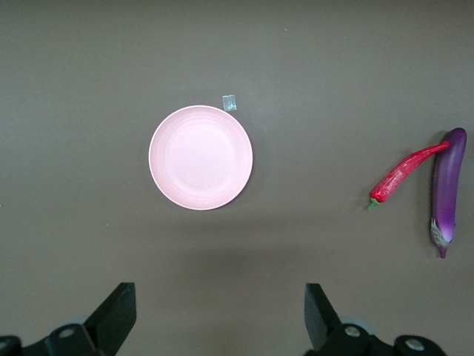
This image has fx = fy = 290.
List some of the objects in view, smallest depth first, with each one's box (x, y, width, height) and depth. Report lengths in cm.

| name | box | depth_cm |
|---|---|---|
| purple eggplant | [431, 128, 36, 130] | 52.5 |
| red chili pepper | [368, 141, 82, 69] | 53.7 |
| clear tape piece | [222, 95, 15, 17] | 55.4 |
| pink plate | [149, 105, 104, 105] | 55.7 |

